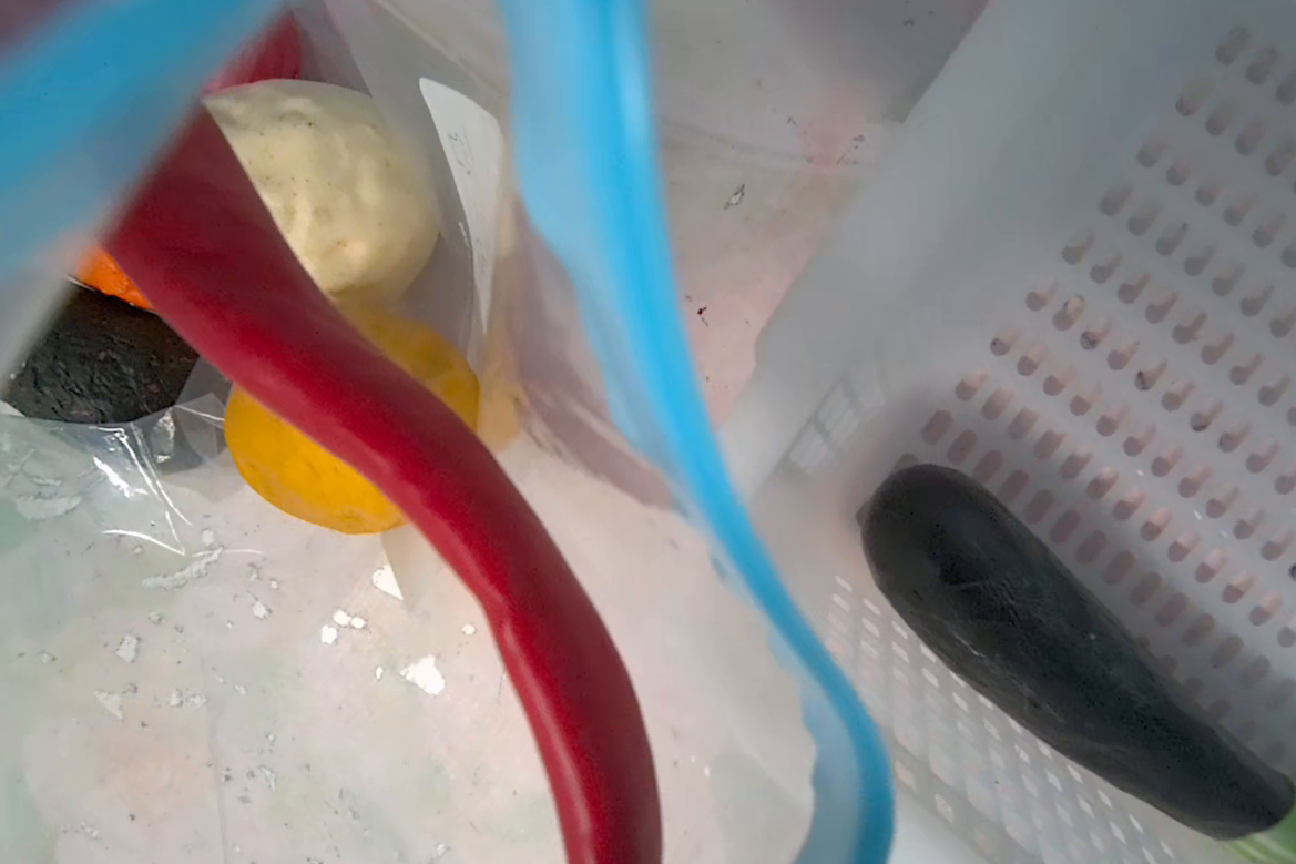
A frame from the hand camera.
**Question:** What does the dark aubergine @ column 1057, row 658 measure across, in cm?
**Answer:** 3.5 centimeters

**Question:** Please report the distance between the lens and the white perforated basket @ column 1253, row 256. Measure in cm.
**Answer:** 21.9 centimeters

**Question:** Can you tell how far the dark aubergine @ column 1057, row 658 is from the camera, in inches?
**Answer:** 7.9 inches

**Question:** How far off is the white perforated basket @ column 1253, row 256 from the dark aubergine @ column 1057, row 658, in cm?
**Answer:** 12.8 centimeters

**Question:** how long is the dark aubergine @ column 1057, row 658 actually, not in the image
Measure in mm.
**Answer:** 146 millimeters

